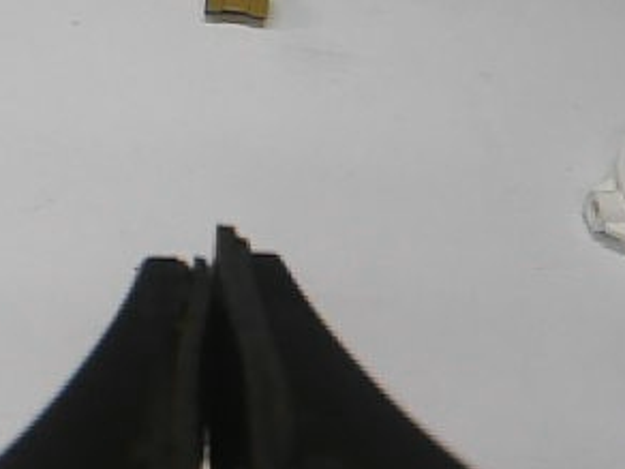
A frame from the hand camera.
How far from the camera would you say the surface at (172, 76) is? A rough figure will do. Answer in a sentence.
The image puts the surface at (172, 76) at a depth of 0.51 m.
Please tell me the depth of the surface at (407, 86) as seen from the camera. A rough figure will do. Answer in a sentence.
The estimated depth of the surface at (407, 86) from the camera is 0.53 m.
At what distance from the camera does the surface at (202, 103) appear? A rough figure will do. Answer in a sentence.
The image puts the surface at (202, 103) at a depth of 0.50 m.
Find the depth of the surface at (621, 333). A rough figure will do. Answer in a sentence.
Seen from the camera, the surface at (621, 333) lies at a depth of 0.44 m.
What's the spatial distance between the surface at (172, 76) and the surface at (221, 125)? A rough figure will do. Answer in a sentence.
The surface at (172, 76) and the surface at (221, 125) sit about 0.04 m from each other.
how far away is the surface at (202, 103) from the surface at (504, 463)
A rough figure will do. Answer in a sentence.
The distance of the surface at (504, 463) from the surface at (202, 103) is about 0.21 m.
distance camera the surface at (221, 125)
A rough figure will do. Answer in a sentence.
The z-distance from the camera to the surface at (221, 125) is 0.49 m.
